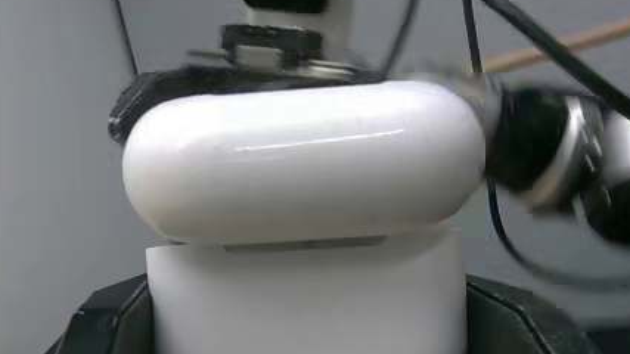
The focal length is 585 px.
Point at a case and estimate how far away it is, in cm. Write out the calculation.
Location: (309, 337)
Opposite edges: (156, 342), (465, 321)
Size in the image = √((465 − 156)² + (342 − 321)²) = 310 px
True size ≈ 4.8 cm
Distance from the camera = focal length × true size / size in the image = 585 × 4.8 / 310 = 9.1 cm
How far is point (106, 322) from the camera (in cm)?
8.0
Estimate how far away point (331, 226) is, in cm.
8.1
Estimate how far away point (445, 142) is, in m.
0.076
